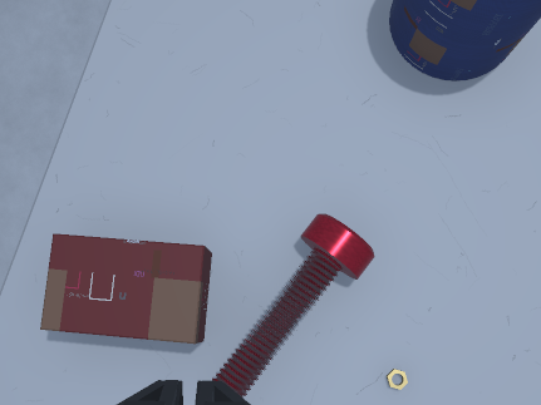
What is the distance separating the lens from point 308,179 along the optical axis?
0.38 meters

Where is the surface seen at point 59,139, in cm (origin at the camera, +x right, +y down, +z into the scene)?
(-12.7, -3.8, 39.0)

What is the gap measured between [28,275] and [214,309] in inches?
4.34

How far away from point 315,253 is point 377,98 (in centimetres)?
10.4

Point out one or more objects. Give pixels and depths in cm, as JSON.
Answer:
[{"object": "nut", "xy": [403, 379], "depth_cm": 35.8}, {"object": "bolt", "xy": [314, 275], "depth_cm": 34.7}, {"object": "can", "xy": [468, 18], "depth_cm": 31.2}, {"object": "box", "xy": [127, 289], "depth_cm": 33.4}]

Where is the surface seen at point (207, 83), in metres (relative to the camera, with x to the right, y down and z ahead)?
(-0.038, -0.072, 0.394)

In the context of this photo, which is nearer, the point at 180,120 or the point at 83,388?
the point at 83,388

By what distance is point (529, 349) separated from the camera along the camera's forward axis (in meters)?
0.36

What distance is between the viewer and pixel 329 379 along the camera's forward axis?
0.36 m

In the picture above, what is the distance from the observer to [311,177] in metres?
0.38

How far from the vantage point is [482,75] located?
392mm

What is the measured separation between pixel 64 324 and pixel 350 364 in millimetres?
155

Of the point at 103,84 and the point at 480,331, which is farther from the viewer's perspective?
the point at 103,84

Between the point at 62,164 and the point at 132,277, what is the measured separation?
0.10m

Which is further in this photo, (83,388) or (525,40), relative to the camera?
(525,40)

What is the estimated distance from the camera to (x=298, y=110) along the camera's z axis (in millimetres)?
390

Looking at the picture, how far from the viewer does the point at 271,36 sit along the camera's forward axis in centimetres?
39.9

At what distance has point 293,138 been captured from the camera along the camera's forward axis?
38.7 cm
